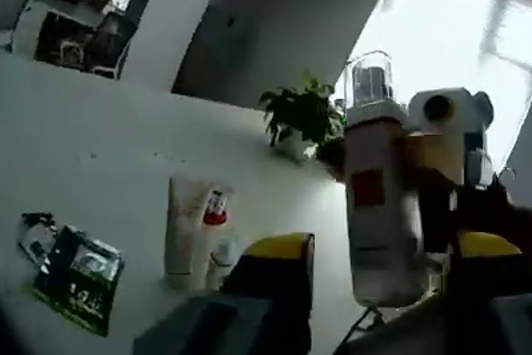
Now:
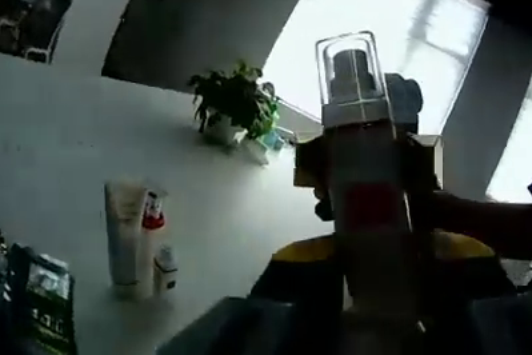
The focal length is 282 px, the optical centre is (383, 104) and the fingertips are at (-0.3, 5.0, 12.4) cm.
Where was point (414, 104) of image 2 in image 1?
[479, 116]
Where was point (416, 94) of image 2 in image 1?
[485, 106]
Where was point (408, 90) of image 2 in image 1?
[474, 102]
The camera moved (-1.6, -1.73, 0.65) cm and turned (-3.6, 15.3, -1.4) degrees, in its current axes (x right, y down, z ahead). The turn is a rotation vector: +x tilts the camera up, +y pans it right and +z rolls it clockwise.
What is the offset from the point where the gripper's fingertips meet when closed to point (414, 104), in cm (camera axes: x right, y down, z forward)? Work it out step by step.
Match in image 1: (479, 116)
Lens distortion: too large to triangulate
Estimated depth ≈ 24.4 cm
Right of the camera = (x - centre x) × depth / focal length = (414 - 383) × 24.4 / 282 = 2.7 cm
Down from the camera = (y - centre y) × depth / focal length = (104 - 104) × 24.4 / 282 = 0.0 cm
Offset = (right, down, depth) - fingertips = (2.7, 0.0, 24.4) - (-0.3, 5.0, 12.4) = (3.0, -5.0, 12.0) cm
Is that point where the fingertips would close? no
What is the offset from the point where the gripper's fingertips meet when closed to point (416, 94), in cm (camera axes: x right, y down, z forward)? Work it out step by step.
Match in image 1: (485, 106)
Lens distortion: too large to triangulate
Estimated depth ≈ 26.1 cm
Right of the camera = (x - centre x) × depth / focal length = (416 - 383) × 26.1 / 282 = 3.1 cm
Down from the camera = (y - centre y) × depth / focal length = (94 - 104) × 26.1 / 282 = -0.9 cm
Offset = (right, down, depth) - fingertips = (3.1, -0.9, 26.1) - (-0.3, 5.0, 12.4) = (3.4, -5.9, 13.7) cm
Is that point where the fingertips would close? no
